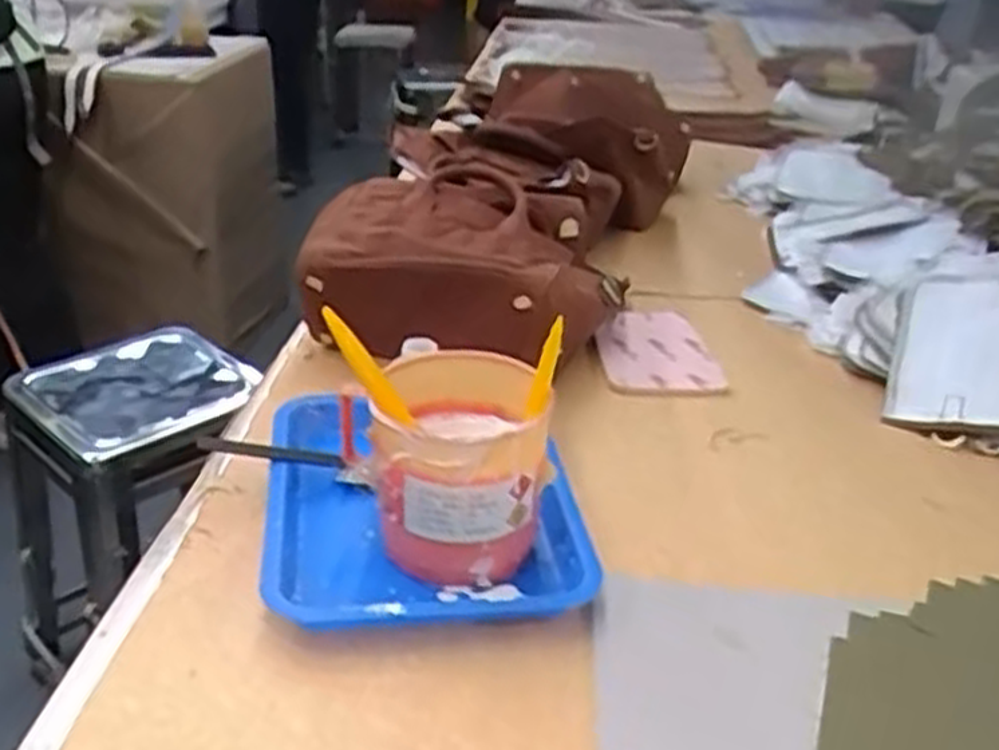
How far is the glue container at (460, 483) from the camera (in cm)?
71.4
